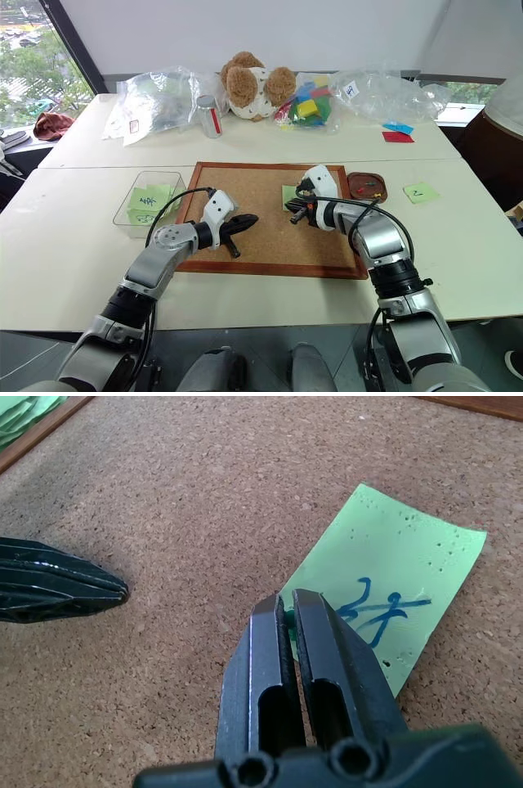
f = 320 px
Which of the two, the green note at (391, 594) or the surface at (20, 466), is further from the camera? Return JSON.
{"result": "surface at (20, 466)"}
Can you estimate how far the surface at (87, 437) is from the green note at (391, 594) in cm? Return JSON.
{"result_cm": 21.0}
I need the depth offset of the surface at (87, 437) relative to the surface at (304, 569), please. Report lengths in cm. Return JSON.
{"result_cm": 7.9}
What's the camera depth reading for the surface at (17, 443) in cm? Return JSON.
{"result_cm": 21.9}
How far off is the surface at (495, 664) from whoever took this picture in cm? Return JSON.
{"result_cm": 10.2}
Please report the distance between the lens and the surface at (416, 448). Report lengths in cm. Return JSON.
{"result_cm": 14.8}
